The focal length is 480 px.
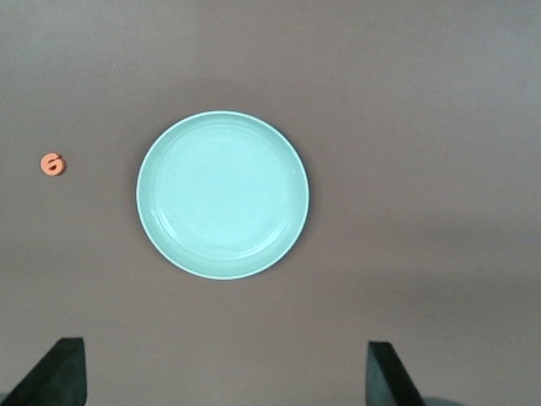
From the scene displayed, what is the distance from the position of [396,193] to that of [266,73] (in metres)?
0.21

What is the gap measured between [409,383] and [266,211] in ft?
1.49

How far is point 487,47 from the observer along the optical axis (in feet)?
1.78

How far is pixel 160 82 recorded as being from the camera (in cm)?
54.9

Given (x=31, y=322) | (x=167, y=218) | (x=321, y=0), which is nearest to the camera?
(x=321, y=0)

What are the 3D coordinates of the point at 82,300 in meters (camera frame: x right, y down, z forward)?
(-0.238, 0.123, 0.607)

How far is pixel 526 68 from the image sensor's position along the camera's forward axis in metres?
0.55

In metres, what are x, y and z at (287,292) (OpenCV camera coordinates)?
(0.021, 0.112, 0.606)

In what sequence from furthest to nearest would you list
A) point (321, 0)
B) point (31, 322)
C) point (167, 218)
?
1. point (31, 322)
2. point (167, 218)
3. point (321, 0)

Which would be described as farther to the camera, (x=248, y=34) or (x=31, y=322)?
(x=31, y=322)

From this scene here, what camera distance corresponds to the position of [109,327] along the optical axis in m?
0.61

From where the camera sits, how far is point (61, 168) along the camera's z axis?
0.57 meters

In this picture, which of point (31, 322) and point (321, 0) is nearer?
point (321, 0)

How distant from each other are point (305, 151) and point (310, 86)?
7.7cm

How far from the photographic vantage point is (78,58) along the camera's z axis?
54.3 cm

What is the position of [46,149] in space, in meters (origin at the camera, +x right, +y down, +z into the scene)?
(-0.269, -0.065, 0.566)

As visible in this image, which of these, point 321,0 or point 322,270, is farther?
point 322,270

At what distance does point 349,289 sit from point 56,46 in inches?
17.96

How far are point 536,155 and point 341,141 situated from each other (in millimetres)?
235

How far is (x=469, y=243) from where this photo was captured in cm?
59.4

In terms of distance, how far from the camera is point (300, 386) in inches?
24.98

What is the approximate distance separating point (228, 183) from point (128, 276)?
0.17 m

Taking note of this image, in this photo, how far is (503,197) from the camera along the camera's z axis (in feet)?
1.91
